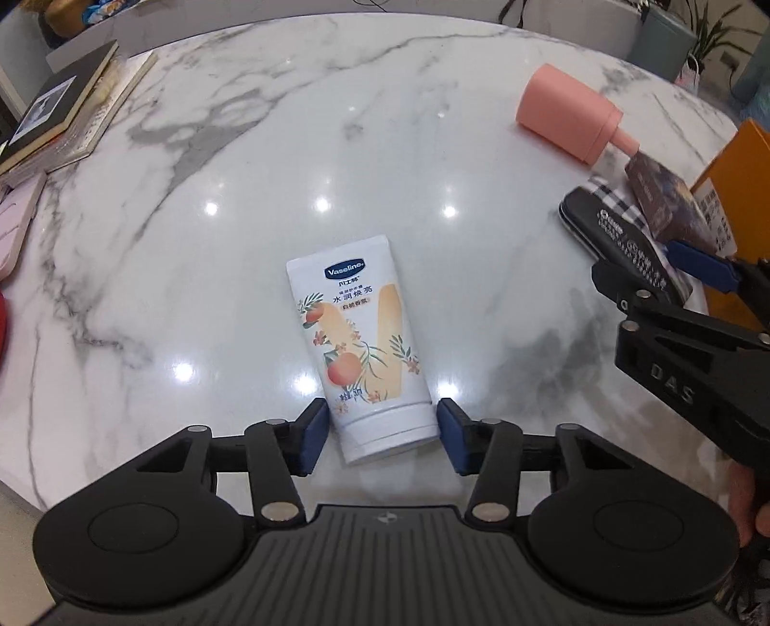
**How wide must the gripper open to fit around the white Vaseline tube at (346, 292)?
a. 9.2 centimetres
b. 4.4 centimetres
c. 3.0 centimetres
d. 6.4 centimetres**
b.

**How far does the camera sit from the white Vaseline tube at (346, 292)?
a. 9.4 centimetres
b. 28.1 centimetres
c. 16.3 centimetres**
c.

